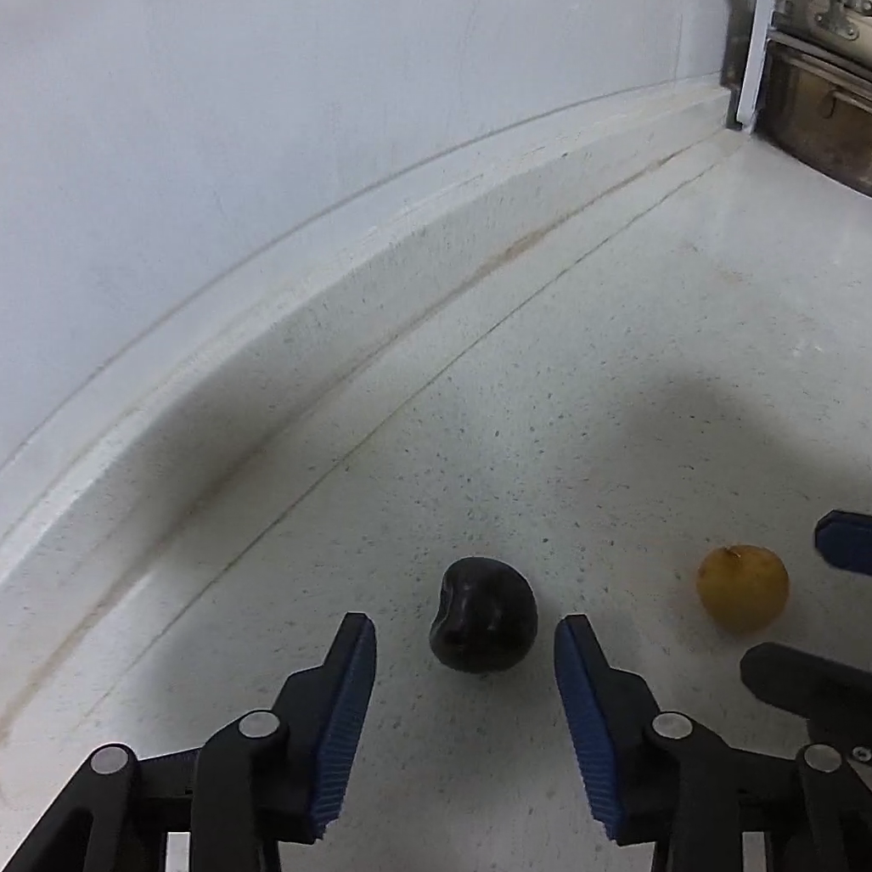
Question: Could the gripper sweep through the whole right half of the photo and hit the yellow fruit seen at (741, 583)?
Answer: Yes

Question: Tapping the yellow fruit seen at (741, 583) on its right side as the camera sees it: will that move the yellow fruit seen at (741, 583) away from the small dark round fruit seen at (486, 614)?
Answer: No

